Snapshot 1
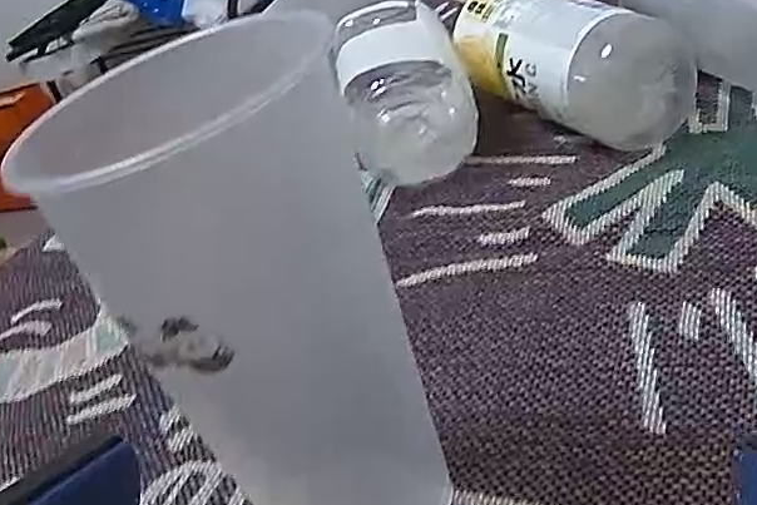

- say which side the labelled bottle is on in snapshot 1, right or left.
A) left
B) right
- B)
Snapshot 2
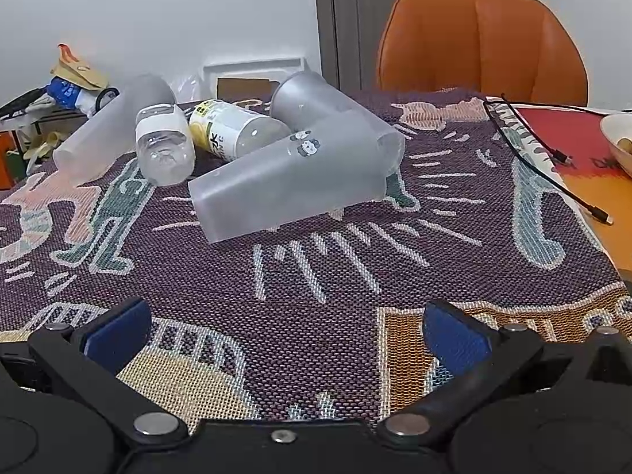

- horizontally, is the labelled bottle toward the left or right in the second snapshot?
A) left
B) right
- A)
